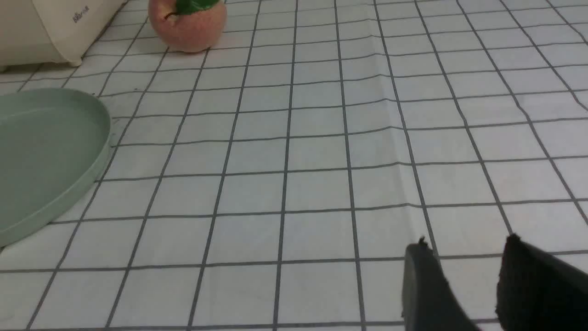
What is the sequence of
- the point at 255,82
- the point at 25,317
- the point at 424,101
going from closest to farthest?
the point at 25,317, the point at 424,101, the point at 255,82

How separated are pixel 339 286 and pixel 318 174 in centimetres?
9.3

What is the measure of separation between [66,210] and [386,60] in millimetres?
306

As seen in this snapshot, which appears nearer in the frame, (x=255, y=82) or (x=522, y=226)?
(x=522, y=226)

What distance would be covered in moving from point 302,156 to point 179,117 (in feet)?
0.416

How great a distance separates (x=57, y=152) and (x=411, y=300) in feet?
1.150

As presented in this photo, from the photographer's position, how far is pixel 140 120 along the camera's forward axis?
1.234 ft

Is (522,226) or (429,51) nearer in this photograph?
(522,226)

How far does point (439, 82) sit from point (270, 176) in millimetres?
179

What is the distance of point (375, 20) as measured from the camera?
0.472 meters

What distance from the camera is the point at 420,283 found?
8.8 centimetres

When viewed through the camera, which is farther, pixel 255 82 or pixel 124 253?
pixel 255 82

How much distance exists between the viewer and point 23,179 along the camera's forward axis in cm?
32.8

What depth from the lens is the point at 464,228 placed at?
261mm

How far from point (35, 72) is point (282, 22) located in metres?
0.280

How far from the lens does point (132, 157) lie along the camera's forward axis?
0.341 metres

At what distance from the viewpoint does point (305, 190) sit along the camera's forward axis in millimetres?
298

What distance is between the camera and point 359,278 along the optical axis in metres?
0.244

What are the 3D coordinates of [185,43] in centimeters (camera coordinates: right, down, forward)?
(-12.1, -13.3, 43.0)

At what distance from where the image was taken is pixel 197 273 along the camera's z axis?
0.845 ft

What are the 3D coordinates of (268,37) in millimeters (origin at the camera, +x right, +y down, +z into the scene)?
(-38, -151, 467)

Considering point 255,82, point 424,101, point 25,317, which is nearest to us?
point 25,317

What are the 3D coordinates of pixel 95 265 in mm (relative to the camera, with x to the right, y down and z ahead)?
(-133, 59, 269)
